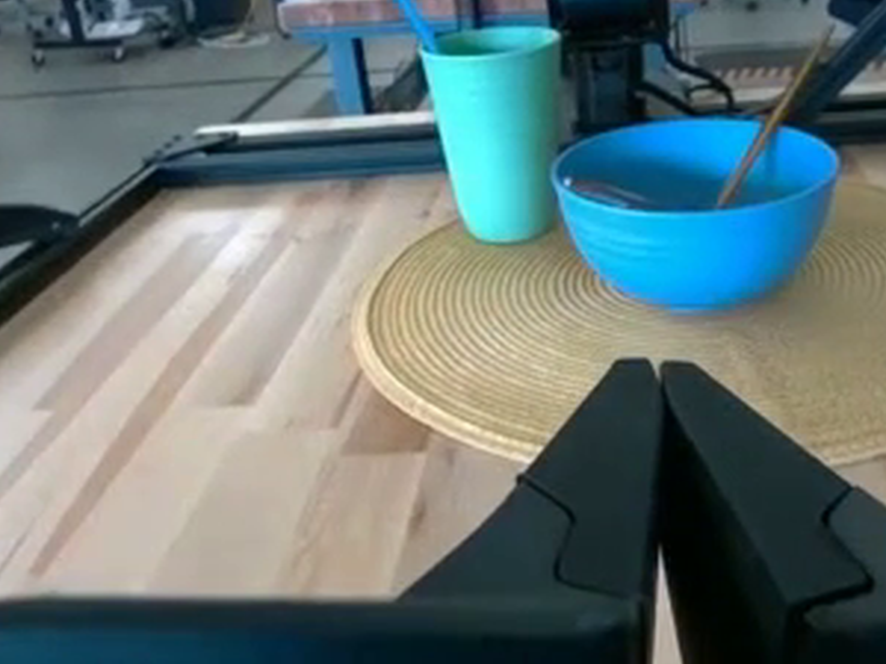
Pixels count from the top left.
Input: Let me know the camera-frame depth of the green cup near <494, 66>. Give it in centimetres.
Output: Looks like 55.5 centimetres.
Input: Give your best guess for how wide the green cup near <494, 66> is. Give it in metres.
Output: roughly 0.070 metres
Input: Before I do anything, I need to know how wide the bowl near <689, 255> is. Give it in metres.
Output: Looks like 0.132 metres.
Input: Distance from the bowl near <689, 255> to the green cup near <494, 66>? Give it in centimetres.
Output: My estimate is 17.3 centimetres.
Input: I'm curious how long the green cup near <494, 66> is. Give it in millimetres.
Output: Approximately 135 millimetres.
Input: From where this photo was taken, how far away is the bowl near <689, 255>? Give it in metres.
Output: 0.469 metres, roughly.
